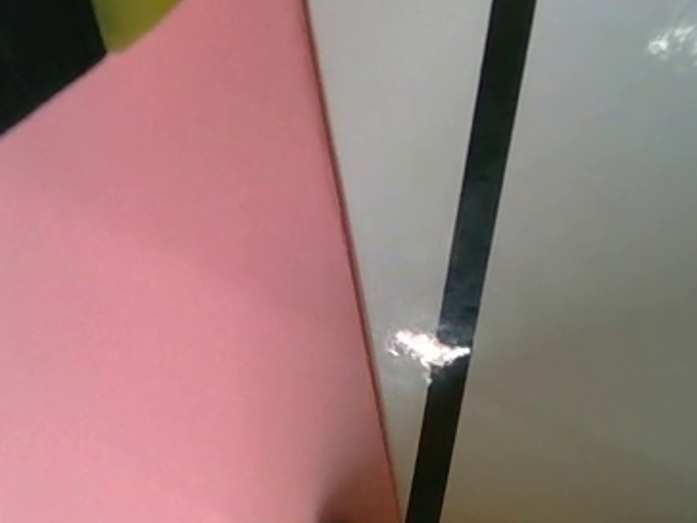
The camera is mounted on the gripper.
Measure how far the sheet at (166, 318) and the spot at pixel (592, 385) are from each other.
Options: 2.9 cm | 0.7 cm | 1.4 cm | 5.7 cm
5.7 cm
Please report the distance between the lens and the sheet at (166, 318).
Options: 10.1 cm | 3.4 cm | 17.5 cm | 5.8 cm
10.1 cm
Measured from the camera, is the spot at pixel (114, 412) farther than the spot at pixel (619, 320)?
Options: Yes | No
Yes
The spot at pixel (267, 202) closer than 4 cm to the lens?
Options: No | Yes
No
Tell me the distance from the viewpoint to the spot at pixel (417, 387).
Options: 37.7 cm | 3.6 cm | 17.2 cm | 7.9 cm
7.9 cm
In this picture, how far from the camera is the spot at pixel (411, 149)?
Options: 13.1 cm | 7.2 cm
7.2 cm
